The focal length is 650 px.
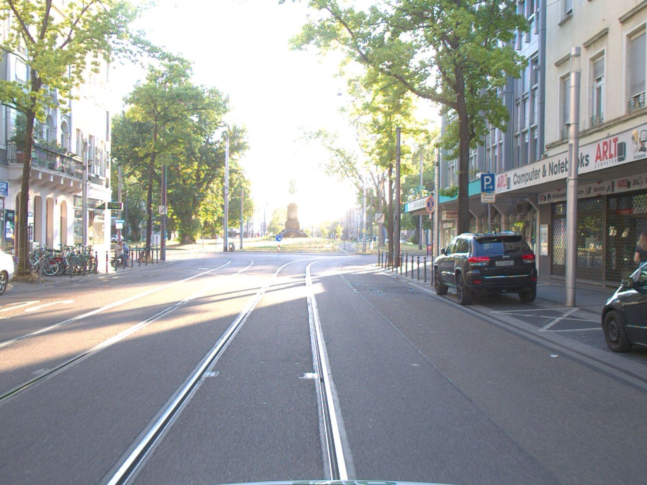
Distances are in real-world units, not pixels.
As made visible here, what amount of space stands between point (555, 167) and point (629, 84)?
311cm

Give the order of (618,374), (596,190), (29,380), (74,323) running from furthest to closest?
1. (596,190)
2. (74,323)
3. (618,374)
4. (29,380)

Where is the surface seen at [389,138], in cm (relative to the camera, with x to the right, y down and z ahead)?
(403, -607, 3980)

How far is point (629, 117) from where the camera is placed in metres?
19.4

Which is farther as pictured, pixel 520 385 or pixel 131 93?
pixel 131 93

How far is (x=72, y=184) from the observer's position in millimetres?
35113

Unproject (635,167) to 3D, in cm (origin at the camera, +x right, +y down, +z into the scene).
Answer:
(813, -187, 1718)

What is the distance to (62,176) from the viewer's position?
33441 millimetres

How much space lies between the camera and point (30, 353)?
336 inches

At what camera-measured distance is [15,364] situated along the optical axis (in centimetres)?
799

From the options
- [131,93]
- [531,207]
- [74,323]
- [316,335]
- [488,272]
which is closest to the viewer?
[316,335]

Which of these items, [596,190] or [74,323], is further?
[596,190]

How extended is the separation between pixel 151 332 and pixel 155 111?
3375cm

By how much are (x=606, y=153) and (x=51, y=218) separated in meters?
28.5

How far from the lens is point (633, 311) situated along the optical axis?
9339mm

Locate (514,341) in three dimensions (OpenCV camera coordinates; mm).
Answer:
(3065, 1520, 10552)

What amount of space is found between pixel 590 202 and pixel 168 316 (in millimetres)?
15431

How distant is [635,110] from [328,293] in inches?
414

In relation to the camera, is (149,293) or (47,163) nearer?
(149,293)

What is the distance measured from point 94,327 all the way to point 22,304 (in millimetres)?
5113

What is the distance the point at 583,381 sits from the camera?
24.8 ft

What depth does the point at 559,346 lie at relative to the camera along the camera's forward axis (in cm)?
1032

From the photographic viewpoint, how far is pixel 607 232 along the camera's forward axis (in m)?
20.8
